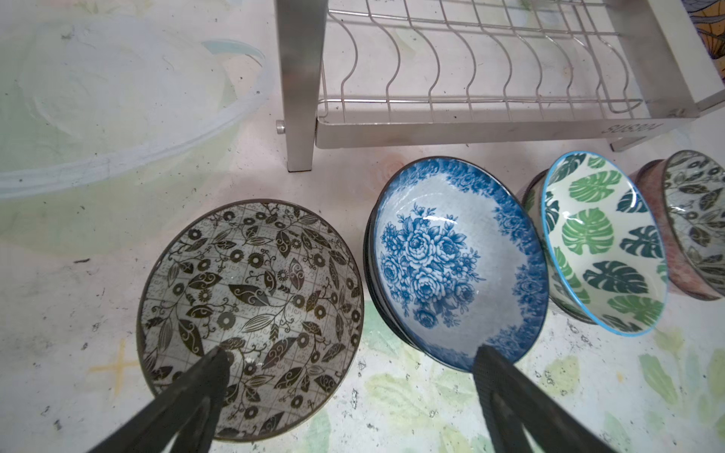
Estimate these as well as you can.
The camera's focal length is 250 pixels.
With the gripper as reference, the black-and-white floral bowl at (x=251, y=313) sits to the left.
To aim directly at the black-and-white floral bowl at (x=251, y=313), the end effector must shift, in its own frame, down.
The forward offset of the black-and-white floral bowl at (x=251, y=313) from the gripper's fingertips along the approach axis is 7.3 cm.
